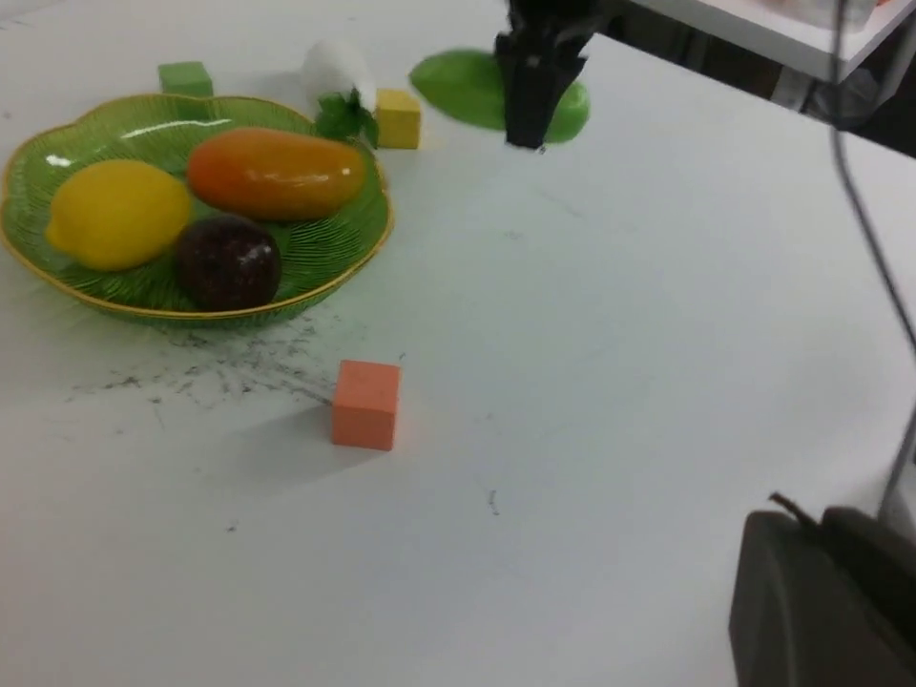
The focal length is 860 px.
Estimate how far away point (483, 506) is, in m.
0.46
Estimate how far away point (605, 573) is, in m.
0.44
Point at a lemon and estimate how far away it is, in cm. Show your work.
Position in the image: (119, 206)
Endpoints: (86, 266), (147, 164)
Apparent size = √((147 - 86)² + (266 - 164)²) = 119 px
Actual size ≈ 7.1 cm
Distance from the camera = focal length · actual size / apparent size = 860 · 7.1 / 119 = 51.3 cm
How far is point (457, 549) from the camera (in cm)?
43.7
